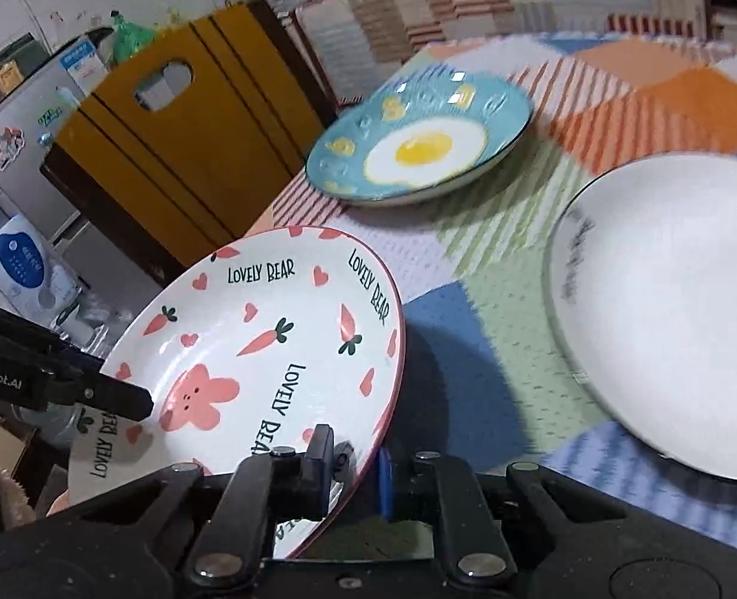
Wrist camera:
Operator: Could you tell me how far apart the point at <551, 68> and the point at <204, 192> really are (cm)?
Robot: Best guess: 47 centimeters.
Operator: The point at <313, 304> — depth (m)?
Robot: It's roughly 0.21 meters from the lens.
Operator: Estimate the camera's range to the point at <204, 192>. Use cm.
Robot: The camera is 58 centimeters from the point at <204, 192>.
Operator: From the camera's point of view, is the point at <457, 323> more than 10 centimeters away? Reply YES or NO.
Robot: YES.
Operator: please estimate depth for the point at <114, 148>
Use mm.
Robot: The point at <114, 148> sits about 483 millimeters away.
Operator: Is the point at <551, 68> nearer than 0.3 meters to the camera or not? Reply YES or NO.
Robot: NO.
